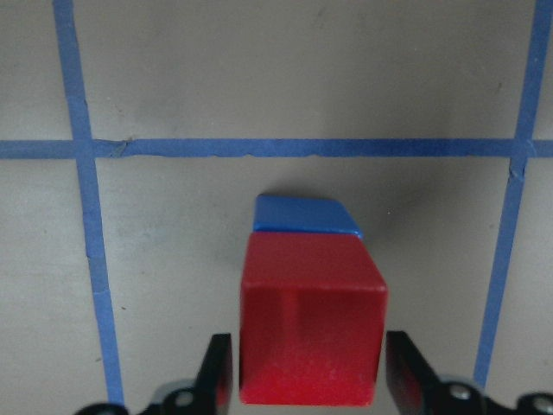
Point column 537, row 32 appears at a camera distance of 205mm.
Measured from the camera, point column 95, row 190 is 218mm away.
In this image, the depth of point column 460, row 393 is roughly 107mm.
By my estimate, point column 536, row 365 is 263mm from the camera.
From the lens, point column 77, row 145 is about 211mm away.
The estimated depth of point column 90, row 169 from the camera is 215mm.
